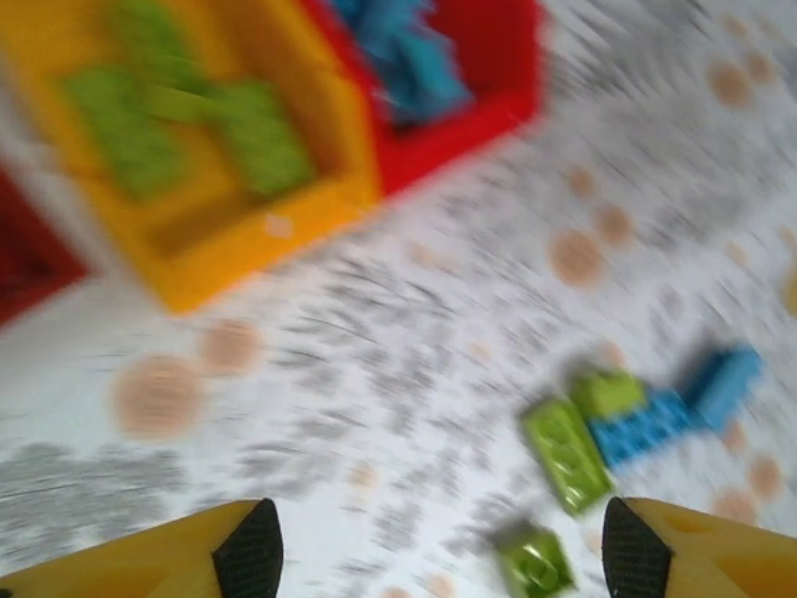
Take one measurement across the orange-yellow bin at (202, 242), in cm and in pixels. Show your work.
Physical span ≈ 12.0 cm
Edges: (65, 157), (303, 14)
Span in the image = √((303 − 65)² + (157 − 14)²) = 278 px
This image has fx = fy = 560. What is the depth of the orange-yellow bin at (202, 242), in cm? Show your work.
Depth = focal length × physical span ÷ span in the image = 560 × 12.0 ÷ 278 = 24.2 cm
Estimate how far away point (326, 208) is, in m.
0.282
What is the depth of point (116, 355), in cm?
27.4
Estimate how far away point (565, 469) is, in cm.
32.5
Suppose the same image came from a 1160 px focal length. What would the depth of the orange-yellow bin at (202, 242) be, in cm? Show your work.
Depth = focal length × physical span ÷ span in the image = 1160 × 12.0 ÷ 278 = 50.1 cm
